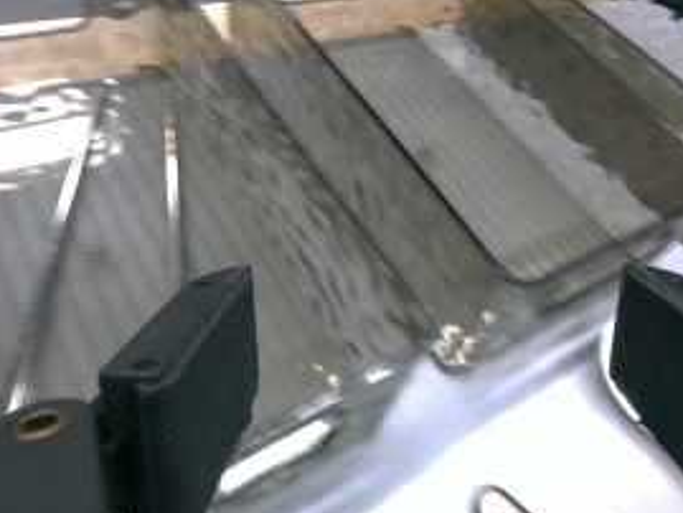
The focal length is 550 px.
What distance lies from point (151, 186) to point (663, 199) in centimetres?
26.8

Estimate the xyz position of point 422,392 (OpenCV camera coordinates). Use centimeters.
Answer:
(3.6, 6.0, 24.1)

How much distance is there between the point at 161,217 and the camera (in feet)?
0.906

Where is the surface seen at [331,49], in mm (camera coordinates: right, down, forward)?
(-6, -145, 389)

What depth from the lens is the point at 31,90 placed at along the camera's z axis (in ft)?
1.036

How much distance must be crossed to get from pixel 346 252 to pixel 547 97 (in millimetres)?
199

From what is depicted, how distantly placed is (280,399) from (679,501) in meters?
0.179

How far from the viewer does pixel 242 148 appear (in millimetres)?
268

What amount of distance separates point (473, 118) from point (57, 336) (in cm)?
27.4

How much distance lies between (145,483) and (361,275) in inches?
5.53

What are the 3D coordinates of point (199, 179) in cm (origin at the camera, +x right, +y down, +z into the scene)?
(-7.3, -4.0, 29.4)

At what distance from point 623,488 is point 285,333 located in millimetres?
162

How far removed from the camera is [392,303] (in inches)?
7.50

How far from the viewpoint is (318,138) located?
0.283 meters

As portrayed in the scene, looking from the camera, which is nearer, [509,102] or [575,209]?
[575,209]

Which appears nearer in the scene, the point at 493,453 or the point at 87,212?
the point at 493,453

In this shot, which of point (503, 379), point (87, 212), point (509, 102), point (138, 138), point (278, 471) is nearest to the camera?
point (278, 471)

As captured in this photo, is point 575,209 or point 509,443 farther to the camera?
point 575,209

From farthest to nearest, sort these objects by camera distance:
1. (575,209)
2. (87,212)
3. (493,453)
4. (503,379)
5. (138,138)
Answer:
(575,209)
(138,138)
(87,212)
(503,379)
(493,453)

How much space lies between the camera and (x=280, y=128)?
0.224 m

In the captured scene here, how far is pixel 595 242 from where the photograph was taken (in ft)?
1.027

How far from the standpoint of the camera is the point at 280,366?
0.237 metres

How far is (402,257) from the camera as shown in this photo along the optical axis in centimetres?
24.6
